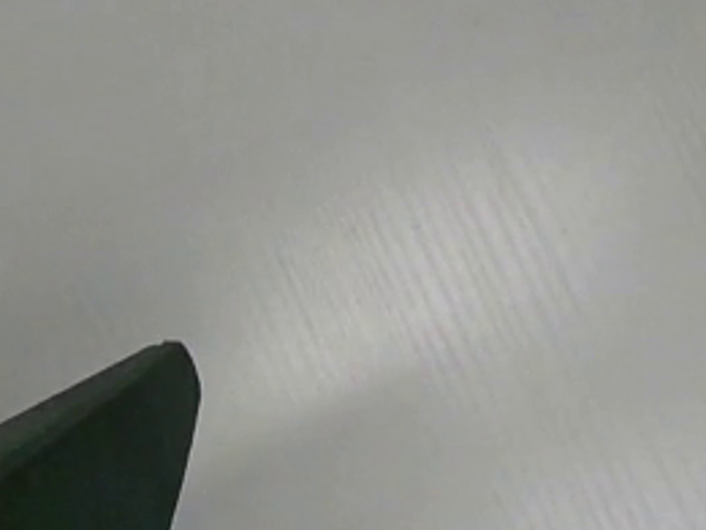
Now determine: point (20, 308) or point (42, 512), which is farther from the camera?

point (20, 308)

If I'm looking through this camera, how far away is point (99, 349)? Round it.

roughly 0.32 meters

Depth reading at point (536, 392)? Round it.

roughly 0.34 meters

